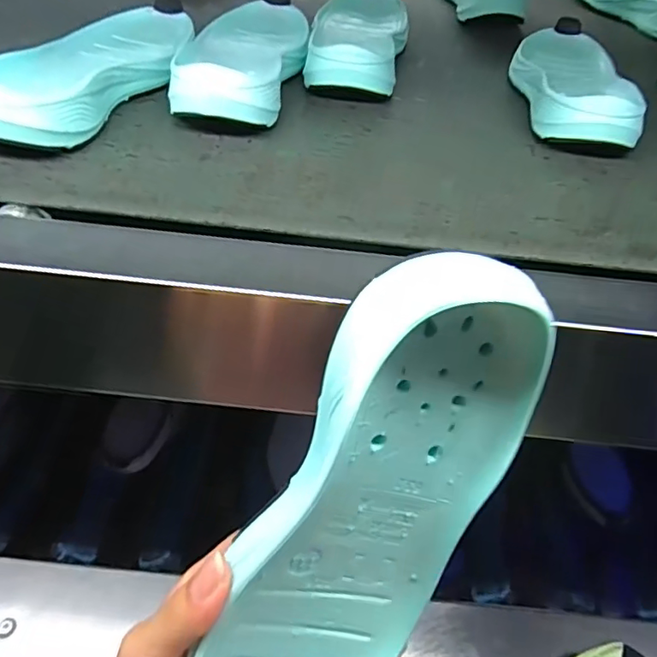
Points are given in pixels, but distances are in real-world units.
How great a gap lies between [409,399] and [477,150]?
0.869ft

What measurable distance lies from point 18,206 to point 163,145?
103 mm

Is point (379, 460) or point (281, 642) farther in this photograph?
point (281, 642)

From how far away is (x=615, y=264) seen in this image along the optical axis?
0.310 m

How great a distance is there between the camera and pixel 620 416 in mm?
648

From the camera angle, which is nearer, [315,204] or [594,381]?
[315,204]

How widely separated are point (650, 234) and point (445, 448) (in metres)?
0.218

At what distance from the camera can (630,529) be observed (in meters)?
0.646

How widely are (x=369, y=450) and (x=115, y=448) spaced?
1.769 feet

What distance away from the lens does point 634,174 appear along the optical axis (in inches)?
15.16

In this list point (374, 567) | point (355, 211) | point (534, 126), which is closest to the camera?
point (374, 567)

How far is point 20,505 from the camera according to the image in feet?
2.141

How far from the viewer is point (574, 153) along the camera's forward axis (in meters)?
0.412

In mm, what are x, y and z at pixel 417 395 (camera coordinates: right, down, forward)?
(33, 25, 204)

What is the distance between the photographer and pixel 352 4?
54.6 centimetres

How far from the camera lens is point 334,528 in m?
0.218

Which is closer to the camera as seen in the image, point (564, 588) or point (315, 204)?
point (315, 204)

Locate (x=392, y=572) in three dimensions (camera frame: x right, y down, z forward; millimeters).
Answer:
(28, 105, 236)

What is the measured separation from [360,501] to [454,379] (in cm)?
6.1

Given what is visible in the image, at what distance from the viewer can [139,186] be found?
1.099ft

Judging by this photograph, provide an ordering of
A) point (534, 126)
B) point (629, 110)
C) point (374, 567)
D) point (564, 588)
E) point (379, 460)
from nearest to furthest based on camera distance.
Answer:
point (379, 460) < point (374, 567) < point (629, 110) < point (534, 126) < point (564, 588)

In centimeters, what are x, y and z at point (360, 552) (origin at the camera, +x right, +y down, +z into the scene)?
(1.4, 9.3, 22.9)

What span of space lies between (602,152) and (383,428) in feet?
1.090
